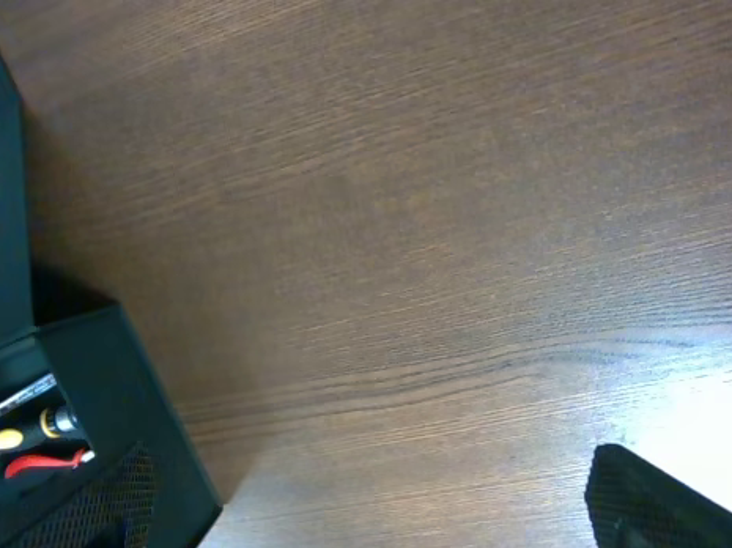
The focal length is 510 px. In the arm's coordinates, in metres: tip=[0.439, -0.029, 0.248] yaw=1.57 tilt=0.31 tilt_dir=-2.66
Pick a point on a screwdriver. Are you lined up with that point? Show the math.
Screwdriver: at (54, 424)
Spot straight below the gripper: (427, 274)
Gap right in the image ≈ -0.281 m
Gap up in the image ≈ -0.120 m
Image right, in the arm's axes = (cos(yaw), sin(yaw)) = (cos(1.57), sin(1.57)) = (0.001, 1.000)
Image up, in the arm's axes = (-sin(yaw), cos(yaw)) = (-1.000, 0.001)
Move = gap right × image right + gap up × image up = -0.281 × (0.001, 1.000) + (-0.120) × (-1.000, 0.001) = (0.120, -0.281) m
Target = tip + move = (0.439, -0.029) + (0.120, -0.281) = (0.559, -0.310) m
Distance to move = √(0.120² + (-0.281)²) = 0.306 m
Lined up (within 0.02 m)? 0.306 ≥ 0.02, so no
